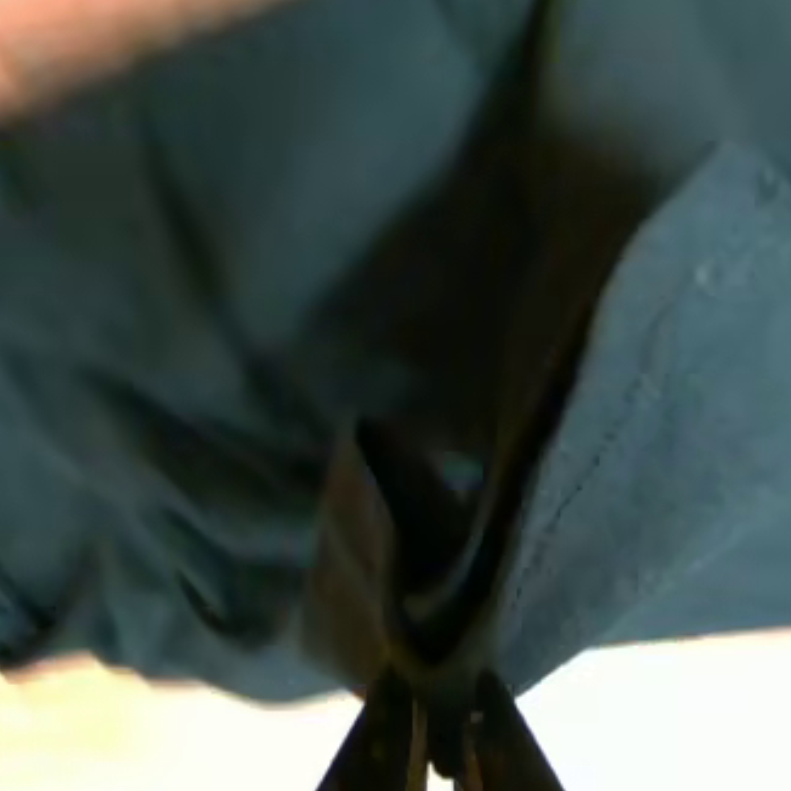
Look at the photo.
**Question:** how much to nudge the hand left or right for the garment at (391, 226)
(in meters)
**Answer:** 0.016 m left

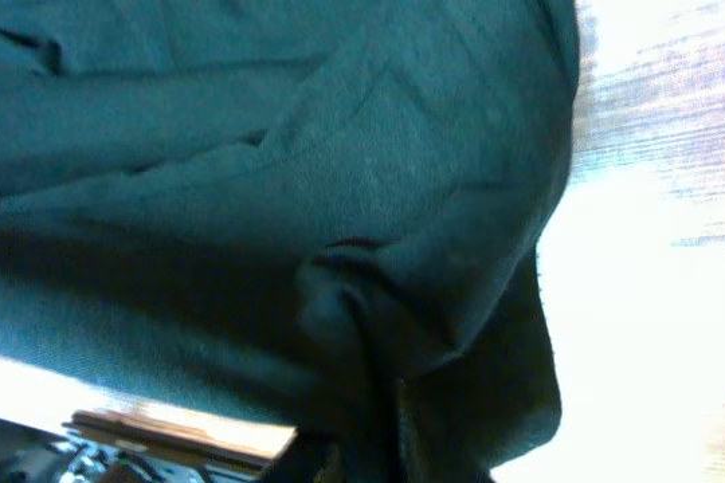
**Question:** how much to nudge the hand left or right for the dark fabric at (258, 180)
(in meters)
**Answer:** 0.053 m left

